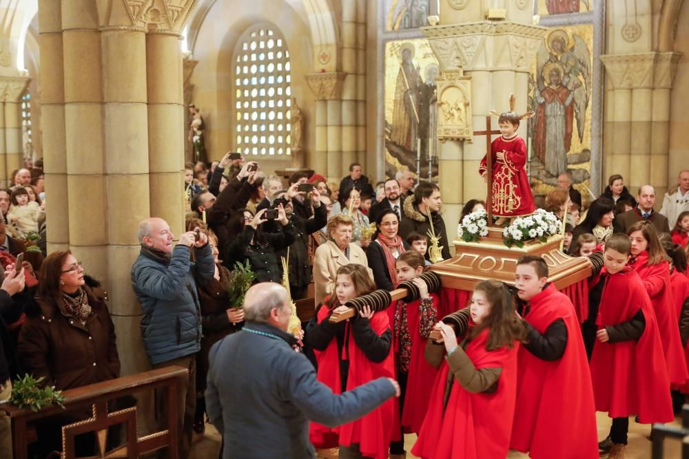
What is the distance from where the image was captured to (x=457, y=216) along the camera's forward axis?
11016 millimetres

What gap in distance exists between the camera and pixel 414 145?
1622 centimetres

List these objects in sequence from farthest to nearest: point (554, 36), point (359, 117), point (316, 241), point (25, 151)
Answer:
1. point (25, 151)
2. point (359, 117)
3. point (554, 36)
4. point (316, 241)

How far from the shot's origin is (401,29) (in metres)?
16.0

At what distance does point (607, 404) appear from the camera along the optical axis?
6020 mm

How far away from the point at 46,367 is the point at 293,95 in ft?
44.7

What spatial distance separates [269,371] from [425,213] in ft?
15.8

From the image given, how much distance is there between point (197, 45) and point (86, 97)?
46.0 ft

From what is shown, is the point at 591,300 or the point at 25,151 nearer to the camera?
the point at 591,300

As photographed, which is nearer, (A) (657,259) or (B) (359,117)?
(A) (657,259)

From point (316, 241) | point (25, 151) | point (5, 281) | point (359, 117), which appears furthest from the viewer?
point (25, 151)

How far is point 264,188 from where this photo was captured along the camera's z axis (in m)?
8.05

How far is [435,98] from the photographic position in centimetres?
1565

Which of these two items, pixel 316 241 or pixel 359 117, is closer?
pixel 316 241

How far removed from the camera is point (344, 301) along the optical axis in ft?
16.7

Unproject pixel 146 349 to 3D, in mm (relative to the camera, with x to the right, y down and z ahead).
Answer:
(-1358, 827, 5832)

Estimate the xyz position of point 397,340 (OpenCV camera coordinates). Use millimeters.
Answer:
(345, 730, 5562)

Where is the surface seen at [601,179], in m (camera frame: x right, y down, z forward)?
(4.24, -0.83, 14.05)

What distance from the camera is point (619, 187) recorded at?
11.2m

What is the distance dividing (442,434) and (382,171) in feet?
40.0

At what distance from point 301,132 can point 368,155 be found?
66.0 inches

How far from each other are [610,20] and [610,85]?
1.03 meters

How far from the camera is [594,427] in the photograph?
517 cm
